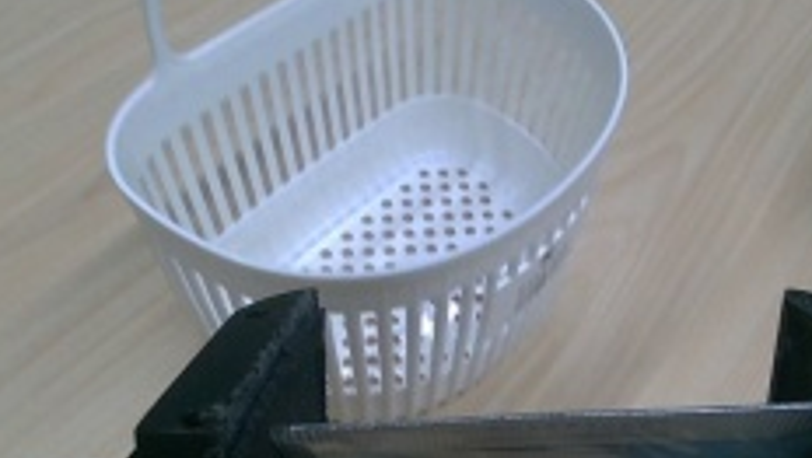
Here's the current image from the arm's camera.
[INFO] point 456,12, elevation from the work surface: 74 millimeters
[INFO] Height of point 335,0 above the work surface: 94 millimeters
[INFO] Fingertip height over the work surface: 155 millimeters
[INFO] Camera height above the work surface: 252 millimeters
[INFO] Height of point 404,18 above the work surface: 73 millimeters
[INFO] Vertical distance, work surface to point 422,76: 44 millimeters
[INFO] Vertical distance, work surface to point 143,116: 97 millimeters
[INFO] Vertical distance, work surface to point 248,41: 98 millimeters
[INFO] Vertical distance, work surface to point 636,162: 0 millimeters
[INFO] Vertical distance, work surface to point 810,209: 0 millimeters
